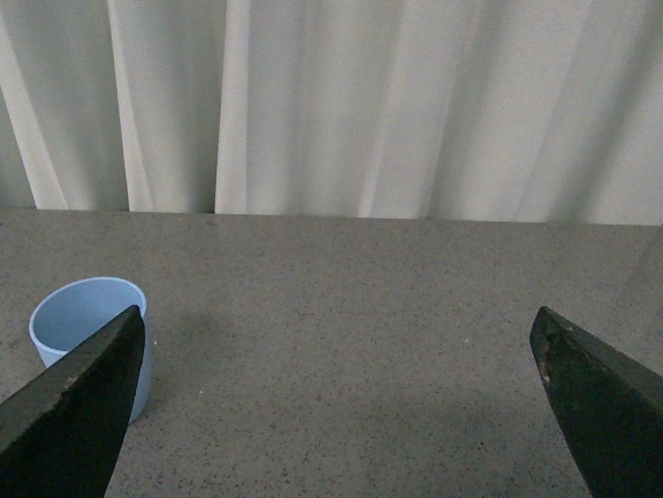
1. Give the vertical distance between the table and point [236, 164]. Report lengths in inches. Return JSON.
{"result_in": 3.4}
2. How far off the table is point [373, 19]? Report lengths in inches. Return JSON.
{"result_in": 10.4}
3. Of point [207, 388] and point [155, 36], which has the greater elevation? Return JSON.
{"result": "point [155, 36]"}
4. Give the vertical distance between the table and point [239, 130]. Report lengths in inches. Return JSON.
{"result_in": 5.4}
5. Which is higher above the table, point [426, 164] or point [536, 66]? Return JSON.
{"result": "point [536, 66]"}
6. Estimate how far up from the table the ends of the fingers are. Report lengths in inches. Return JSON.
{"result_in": 10.1}
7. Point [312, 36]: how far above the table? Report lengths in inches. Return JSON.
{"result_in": 9.6}
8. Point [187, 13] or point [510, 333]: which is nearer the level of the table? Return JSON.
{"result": "point [510, 333]"}
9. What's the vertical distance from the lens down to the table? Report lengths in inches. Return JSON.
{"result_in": 12.9}
